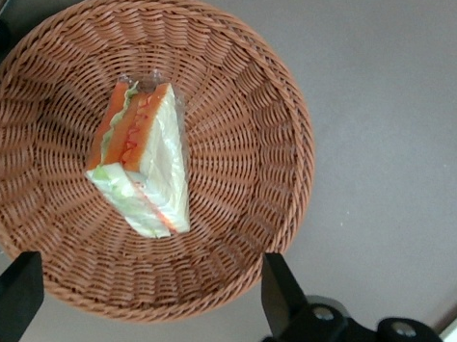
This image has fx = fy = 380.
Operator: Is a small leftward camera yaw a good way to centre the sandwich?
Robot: yes
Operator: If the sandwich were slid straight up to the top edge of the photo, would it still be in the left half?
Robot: yes
